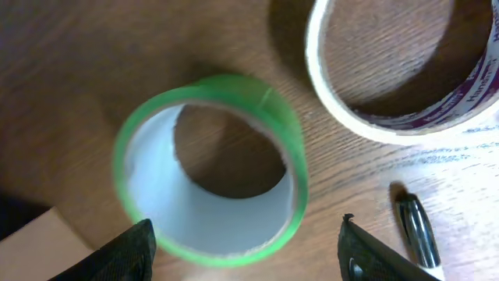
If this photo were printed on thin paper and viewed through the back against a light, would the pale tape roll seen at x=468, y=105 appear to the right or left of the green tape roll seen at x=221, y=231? Left.
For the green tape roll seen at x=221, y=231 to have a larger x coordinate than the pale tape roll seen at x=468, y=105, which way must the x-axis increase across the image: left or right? Left.
